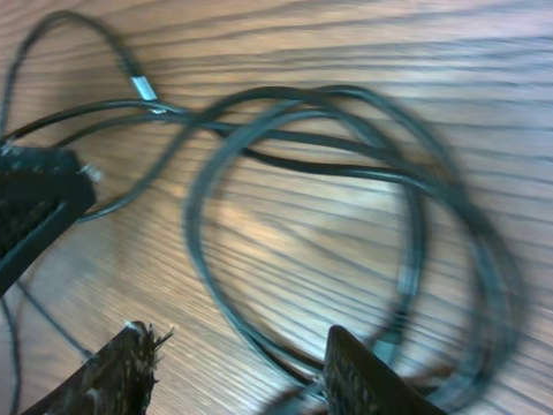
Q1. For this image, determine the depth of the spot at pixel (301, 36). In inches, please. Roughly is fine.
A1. Somewhere near 7 in.

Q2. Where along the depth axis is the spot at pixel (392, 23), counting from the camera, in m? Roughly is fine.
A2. I'd say 0.15 m.

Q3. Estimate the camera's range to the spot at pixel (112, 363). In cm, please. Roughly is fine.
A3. Looks like 7 cm.

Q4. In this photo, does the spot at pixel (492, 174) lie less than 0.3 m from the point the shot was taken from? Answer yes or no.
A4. Yes

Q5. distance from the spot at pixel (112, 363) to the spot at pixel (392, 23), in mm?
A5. About 156 mm, straight-line.

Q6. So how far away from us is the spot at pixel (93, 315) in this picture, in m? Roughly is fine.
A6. Around 0.25 m.

